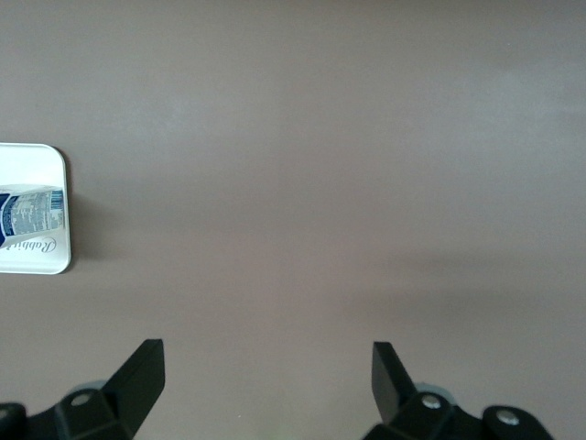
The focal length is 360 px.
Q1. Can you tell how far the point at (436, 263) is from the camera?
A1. I'd estimate 60.0 cm.

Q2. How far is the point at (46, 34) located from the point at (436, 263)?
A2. Around 73.3 cm.

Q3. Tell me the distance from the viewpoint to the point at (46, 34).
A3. Roughly 55.5 cm.

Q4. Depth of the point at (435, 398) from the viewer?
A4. Looks like 10.4 cm.

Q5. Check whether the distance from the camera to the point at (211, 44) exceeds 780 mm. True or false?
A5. False.

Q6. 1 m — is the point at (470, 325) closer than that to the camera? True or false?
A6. True.

